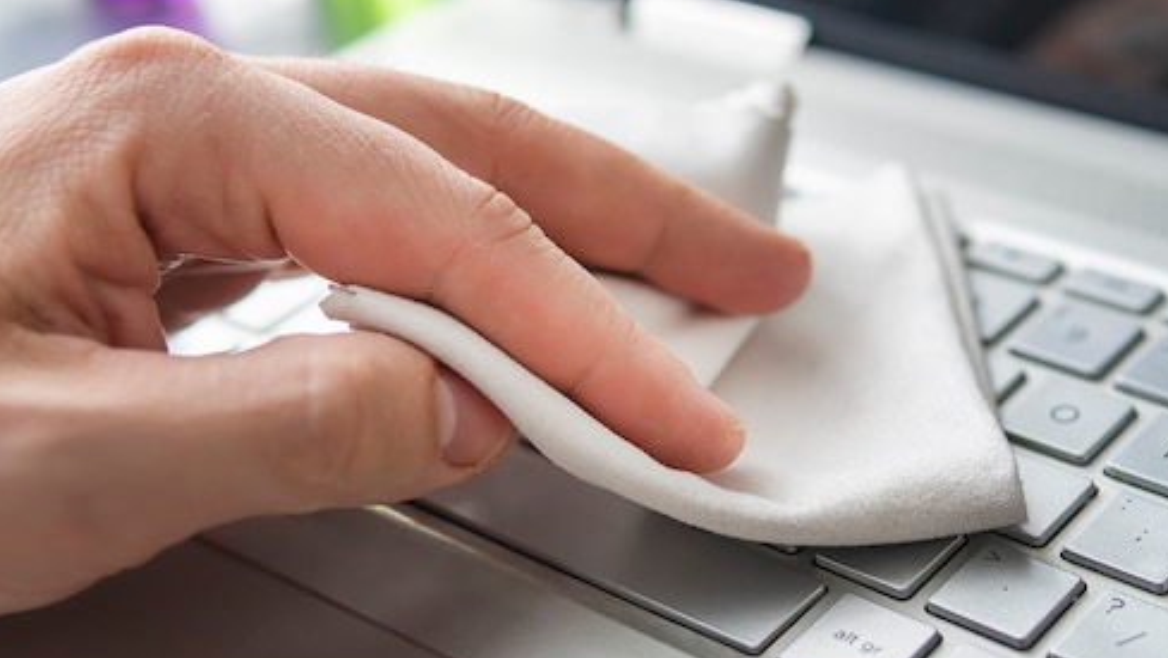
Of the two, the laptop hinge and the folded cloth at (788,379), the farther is the laptop hinge.
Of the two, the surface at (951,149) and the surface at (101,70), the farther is the surface at (951,149).
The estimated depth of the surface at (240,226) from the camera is 32 cm.
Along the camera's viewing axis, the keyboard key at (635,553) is 32 cm out.
